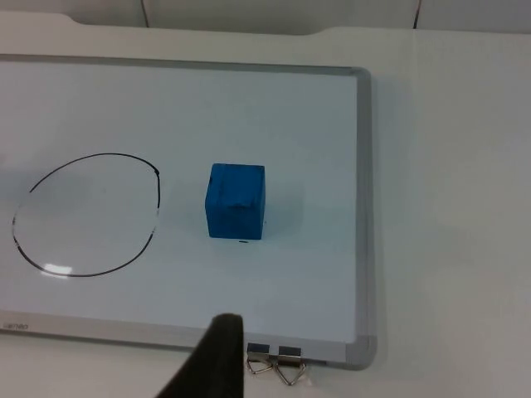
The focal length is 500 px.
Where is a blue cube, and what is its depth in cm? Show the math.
Position in the image: (235, 202)
Edges: (233, 238), (236, 164)
Apparent size = √((236 - 233)² + (238 - 164)²) = 74 px
Physical size ≈ 6.9 cm
Depth = focal length × physical size / apparent size = 500 × 6.9 / 74 = 46.6 cm
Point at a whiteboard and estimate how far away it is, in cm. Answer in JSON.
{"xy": [111, 147], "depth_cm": 56.9}
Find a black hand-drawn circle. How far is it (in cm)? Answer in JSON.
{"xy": [41, 269], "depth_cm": 46.7}
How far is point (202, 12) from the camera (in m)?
0.759
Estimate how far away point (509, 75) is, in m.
0.635
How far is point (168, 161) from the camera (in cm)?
55.1
